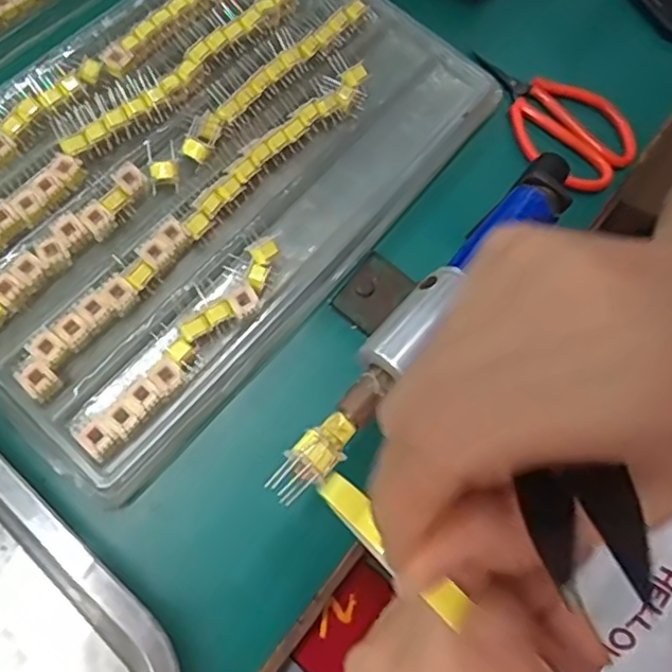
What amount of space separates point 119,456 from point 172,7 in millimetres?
260

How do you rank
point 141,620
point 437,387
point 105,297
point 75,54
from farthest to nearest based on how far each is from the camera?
point 75,54
point 105,297
point 141,620
point 437,387

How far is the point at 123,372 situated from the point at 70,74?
0.560 feet

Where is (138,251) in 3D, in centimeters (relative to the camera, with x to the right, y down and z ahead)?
(-10.0, -4.2, 30.6)

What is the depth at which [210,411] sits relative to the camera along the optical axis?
0.310m

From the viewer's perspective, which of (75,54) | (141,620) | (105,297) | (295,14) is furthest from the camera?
(295,14)

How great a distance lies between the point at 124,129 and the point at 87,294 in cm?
9.8

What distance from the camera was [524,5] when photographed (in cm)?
51.0

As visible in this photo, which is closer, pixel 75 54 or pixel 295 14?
pixel 75 54

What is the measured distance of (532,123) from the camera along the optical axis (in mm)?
405

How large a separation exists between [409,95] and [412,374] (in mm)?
270

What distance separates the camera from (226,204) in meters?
0.324

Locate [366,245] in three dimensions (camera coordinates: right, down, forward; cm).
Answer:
(1.6, -5.2, 35.5)

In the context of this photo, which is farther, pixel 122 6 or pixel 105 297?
pixel 122 6

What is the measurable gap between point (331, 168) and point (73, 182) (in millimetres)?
142

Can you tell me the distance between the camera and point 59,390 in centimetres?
29.4

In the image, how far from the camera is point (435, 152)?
0.368 metres

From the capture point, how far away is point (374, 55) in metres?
0.379

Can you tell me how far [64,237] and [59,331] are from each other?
0.158 ft

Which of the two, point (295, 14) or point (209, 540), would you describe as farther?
point (295, 14)

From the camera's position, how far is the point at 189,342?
30.1 centimetres

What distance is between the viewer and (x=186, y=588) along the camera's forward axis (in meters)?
0.304

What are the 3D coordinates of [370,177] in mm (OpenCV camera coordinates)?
(19, -92, 360)
